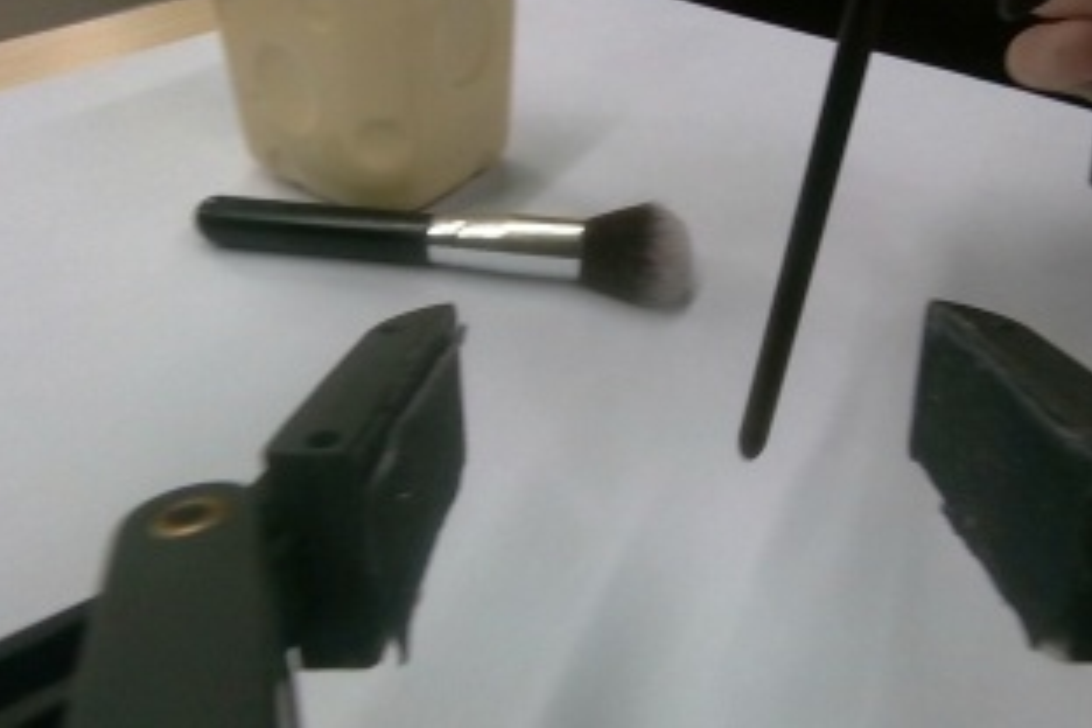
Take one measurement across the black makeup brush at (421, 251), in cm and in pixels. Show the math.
Actual size ~ 15.2 cm
Opposite edges: (228, 248), (687, 256)
Size in pixels = sqrt((687 - 228)**2 + (256 - 248)**2) = 459 px
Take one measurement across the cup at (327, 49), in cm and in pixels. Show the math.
Actual size ~ 9.4 cm
Opposite edges: (225, 49), (509, 49)
Size in pixels = 509 - 225 = 284 px
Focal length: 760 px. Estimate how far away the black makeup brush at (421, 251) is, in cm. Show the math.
Depth = focal length * actual size / size in pixels = 760 * 15.2 / 459 = 25.2 cm
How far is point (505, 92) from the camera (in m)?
0.29
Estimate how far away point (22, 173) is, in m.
0.27
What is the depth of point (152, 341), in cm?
21.8
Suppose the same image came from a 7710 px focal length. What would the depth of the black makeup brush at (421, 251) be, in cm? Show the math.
Depth = focal length * actual size / size in pixels = 7710 * 15.2 / 459 = 255.3 cm
